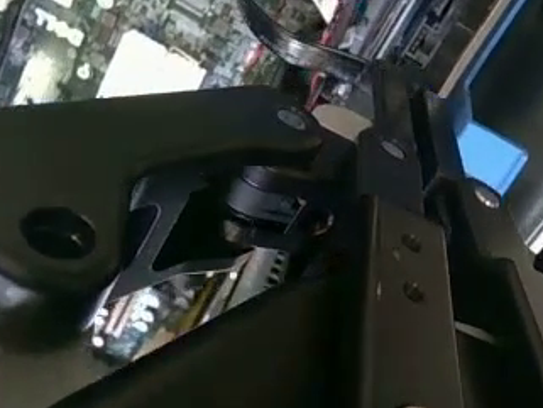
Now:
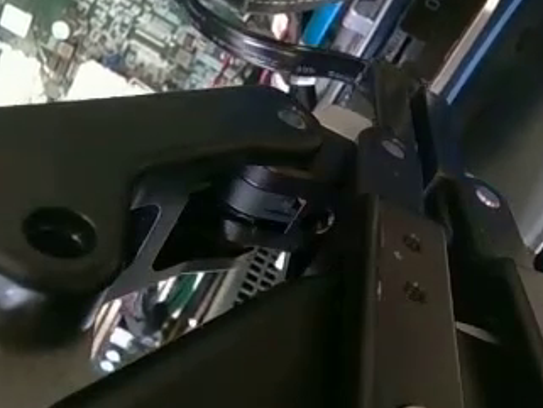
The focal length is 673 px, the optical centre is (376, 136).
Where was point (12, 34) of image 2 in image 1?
[57, 5]
